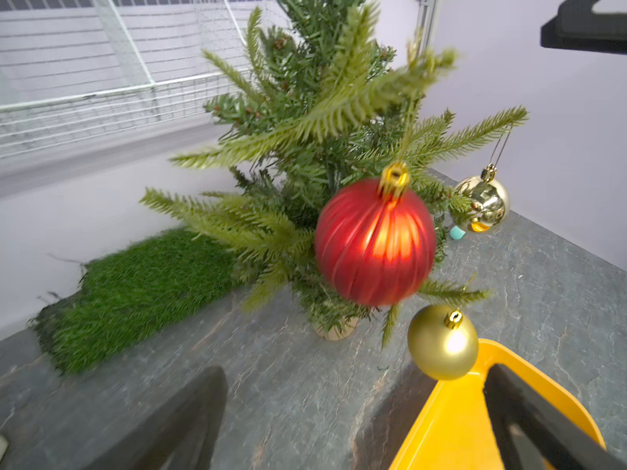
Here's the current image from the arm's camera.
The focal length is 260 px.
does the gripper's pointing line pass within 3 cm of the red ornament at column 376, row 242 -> no
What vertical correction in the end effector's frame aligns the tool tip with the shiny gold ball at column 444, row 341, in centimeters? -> 6.6 cm down
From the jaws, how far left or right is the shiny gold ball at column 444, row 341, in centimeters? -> 6.9 cm right
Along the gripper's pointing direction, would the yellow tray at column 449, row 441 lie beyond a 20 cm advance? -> no
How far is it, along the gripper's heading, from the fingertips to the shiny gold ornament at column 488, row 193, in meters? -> ~0.189 m
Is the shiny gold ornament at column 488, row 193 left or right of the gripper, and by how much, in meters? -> 0.139 m right
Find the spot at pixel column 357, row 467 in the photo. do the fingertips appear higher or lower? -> higher
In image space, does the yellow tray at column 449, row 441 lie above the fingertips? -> no
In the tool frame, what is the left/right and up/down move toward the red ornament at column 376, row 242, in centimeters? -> 0.9 cm right; 4.3 cm up
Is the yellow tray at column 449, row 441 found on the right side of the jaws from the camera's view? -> yes
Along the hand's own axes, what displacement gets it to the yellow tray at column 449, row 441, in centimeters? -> 12.3 cm right; 27.5 cm down; 11.9 cm forward
